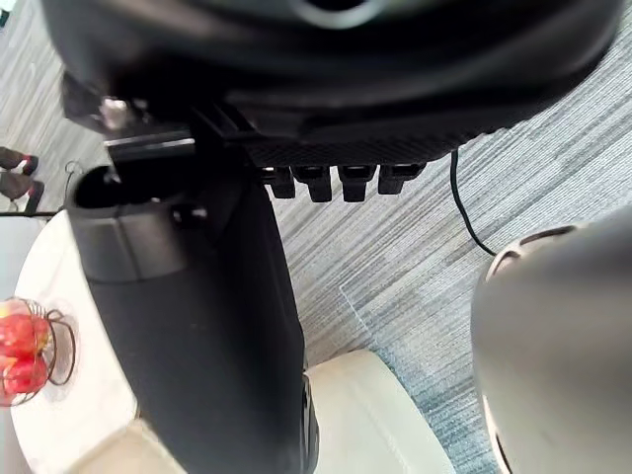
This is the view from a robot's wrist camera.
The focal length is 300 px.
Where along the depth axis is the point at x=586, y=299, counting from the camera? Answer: 12.2 centimeters
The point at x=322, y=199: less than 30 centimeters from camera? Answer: yep
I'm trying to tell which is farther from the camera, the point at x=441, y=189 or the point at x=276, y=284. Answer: the point at x=441, y=189
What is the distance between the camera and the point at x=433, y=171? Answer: 62.0 centimeters
